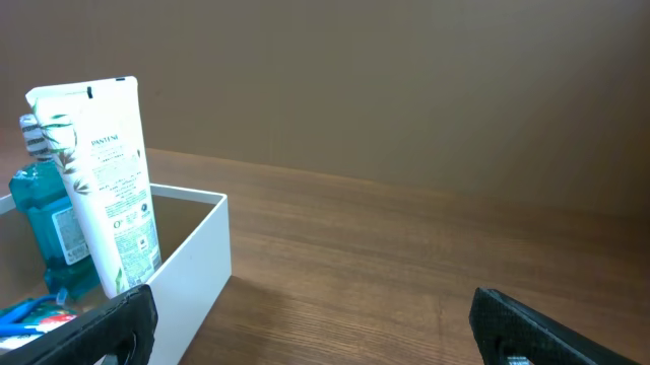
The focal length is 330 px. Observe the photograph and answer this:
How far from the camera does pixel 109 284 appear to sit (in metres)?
0.27

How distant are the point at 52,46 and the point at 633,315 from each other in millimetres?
994

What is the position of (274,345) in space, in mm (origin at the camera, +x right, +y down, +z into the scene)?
(-42, 147, 294)

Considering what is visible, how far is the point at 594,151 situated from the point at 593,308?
0.29 meters

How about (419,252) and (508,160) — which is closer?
(419,252)

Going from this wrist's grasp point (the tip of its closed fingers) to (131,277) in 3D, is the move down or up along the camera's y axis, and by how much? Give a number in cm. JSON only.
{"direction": "down", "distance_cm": 4.6}

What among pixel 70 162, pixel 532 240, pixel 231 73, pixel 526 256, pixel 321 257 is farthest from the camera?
pixel 231 73

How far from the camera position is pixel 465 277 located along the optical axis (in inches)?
15.66

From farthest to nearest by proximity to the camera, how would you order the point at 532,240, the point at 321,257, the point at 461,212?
the point at 461,212 > the point at 532,240 > the point at 321,257

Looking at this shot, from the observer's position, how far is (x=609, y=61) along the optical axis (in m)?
0.48

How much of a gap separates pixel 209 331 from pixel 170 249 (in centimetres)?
10.0

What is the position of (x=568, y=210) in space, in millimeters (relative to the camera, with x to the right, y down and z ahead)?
(438, 52, 581)

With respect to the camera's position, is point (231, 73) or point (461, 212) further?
point (231, 73)

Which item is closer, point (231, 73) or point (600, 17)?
point (600, 17)

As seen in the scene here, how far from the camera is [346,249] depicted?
0.43 metres

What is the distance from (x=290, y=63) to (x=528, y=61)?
0.37 metres

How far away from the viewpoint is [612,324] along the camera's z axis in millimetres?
346

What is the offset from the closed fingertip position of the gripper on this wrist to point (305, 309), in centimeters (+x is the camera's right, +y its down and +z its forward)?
(-1.7, 9.5, 23.8)

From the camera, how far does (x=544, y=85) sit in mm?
506

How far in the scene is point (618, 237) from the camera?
0.51 metres

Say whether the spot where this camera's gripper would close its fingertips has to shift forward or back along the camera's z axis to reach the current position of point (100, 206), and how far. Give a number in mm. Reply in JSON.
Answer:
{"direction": "forward", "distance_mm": 144}

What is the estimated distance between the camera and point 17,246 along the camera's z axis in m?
0.30

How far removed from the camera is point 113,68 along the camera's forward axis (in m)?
0.63

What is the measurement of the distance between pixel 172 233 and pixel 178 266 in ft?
0.34

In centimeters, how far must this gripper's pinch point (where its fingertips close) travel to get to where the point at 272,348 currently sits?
23.0

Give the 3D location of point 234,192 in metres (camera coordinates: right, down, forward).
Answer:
(-0.145, 0.018, 0.545)

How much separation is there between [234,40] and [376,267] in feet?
1.45
